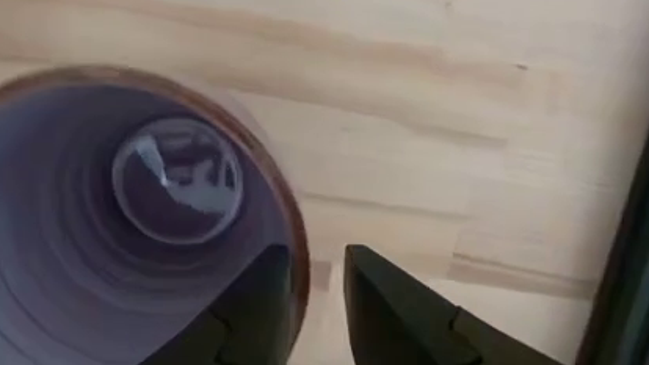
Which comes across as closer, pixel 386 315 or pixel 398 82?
pixel 386 315

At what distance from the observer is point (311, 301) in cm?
22.2

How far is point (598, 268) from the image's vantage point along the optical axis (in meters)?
0.227

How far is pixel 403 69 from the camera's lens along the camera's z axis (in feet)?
0.653

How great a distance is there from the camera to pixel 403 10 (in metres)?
0.194

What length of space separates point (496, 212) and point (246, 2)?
130 millimetres

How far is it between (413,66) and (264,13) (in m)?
0.060

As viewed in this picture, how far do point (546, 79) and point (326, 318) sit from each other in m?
0.132

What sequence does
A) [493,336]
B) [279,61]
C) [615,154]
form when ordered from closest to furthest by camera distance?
[493,336]
[279,61]
[615,154]

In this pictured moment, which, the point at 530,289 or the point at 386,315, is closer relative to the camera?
the point at 386,315

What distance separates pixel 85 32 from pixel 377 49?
113 mm

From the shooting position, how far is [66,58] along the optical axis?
188mm

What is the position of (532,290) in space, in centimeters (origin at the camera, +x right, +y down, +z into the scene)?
(8.8, 4.6, 22.8)

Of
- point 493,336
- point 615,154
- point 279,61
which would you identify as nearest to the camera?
point 493,336

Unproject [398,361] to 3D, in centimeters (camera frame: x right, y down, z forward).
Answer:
(1.1, 2.6, 7.5)

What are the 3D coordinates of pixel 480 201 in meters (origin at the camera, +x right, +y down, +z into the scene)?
(0.063, 0.008, 0.215)

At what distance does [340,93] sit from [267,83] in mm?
29

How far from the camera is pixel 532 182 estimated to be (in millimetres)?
215

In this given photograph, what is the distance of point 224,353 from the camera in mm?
61

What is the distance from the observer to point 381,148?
0.674 ft

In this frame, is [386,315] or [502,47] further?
[502,47]

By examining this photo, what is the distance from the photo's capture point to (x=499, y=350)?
2.62 inches

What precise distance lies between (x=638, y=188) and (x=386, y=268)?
0.166 metres
